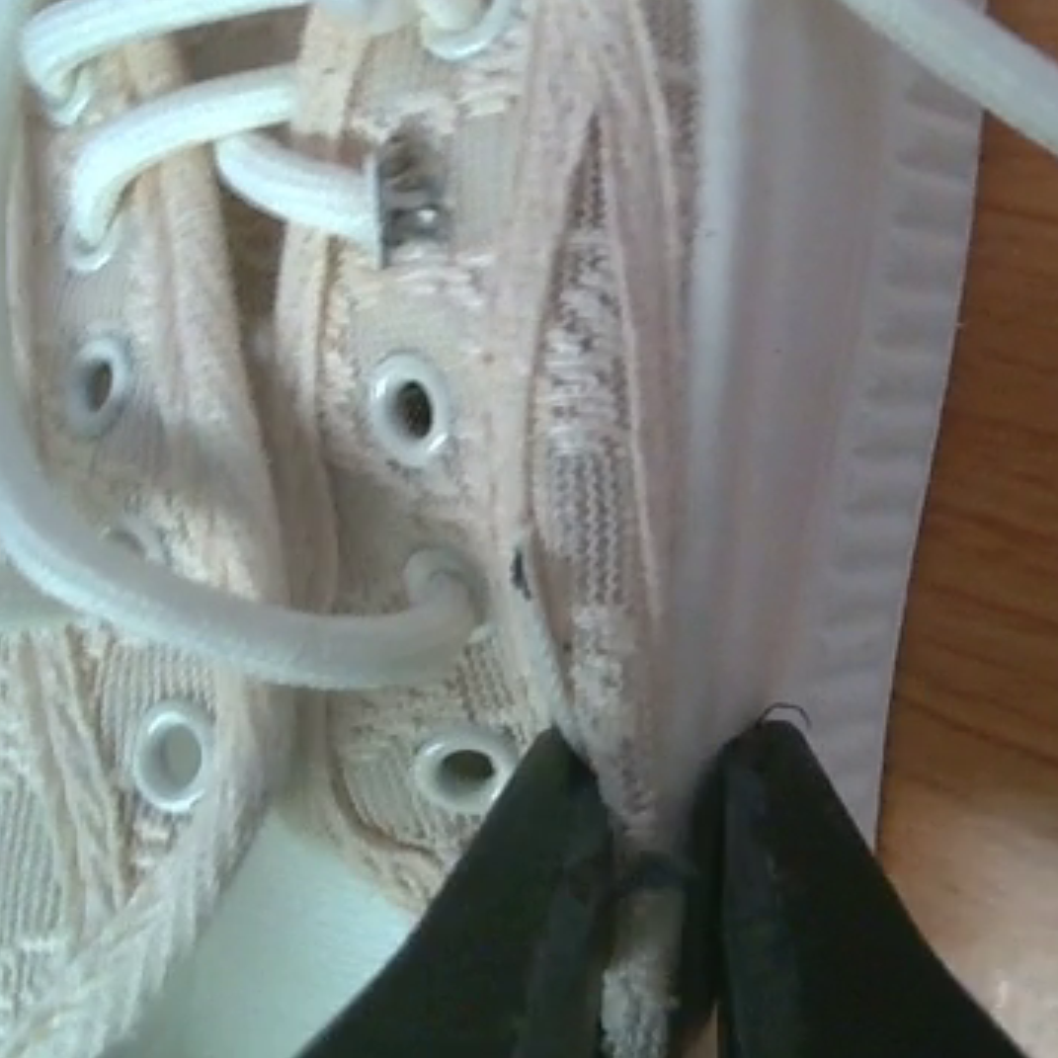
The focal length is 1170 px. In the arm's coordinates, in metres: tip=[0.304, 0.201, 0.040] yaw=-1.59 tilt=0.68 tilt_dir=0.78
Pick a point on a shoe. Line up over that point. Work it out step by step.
Shoe: pixel (457, 389)
Spot straight below the gripper: (811, 699)
Error right in the image ≈ -0.009 m
Error up in the image ≈ 0.033 m
Image right, in the arm's axes = (cos(yaw), sin(yaw)) = (cos(-1.59), sin(-1.59)) = (-0.019, -1.000)
Image up, in the arm's axes = (-sin(yaw), cos(yaw)) = (1.000, -0.019)
Move = error right × image right + error up × image up = -0.009 × (-0.019, -1.000) + 0.033 × (1.000, -0.019) = (0.033, 0.008) m
Target = tip + move = (0.304, 0.201) + (0.033, 0.008) = (0.337, 0.209) m
Distance to move = √(0.033² + 0.008²) = 0.034 m
Lined up to begin with (within 0.02 m)? 0.034 ≥ 0.02, so no
